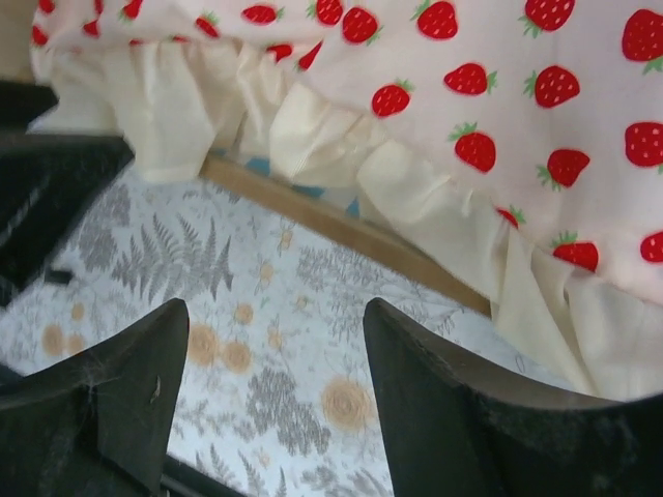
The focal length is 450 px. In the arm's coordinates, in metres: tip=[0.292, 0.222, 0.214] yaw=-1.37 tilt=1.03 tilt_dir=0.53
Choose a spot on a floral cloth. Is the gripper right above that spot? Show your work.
Floral cloth: pixel (275, 425)
Where the gripper would land: (411, 297)
Error right in the image ~ -0.116 m
Error up in the image ~ -0.110 m
Image right, in the arm's axes = (cos(yaw), sin(yaw)) = (cos(-1.37), sin(-1.37)) = (0.199, -0.980)
Image up, in the arm's axes = (-sin(yaw), cos(yaw)) = (0.980, 0.199)
Move = error right * image right + error up * image up = -0.116 * (0.199, -0.980) + (-0.110) * (0.980, 0.199) = (-0.131, 0.092) m
Target = tip + move = (0.292, 0.222) + (-0.131, 0.092) = (0.161, 0.314) m
Distance to move = sqrt((-0.131)**2 + 0.092**2) = 0.160 m
Lined up (within 0.02 m)? 0.160 >= 0.02, so no
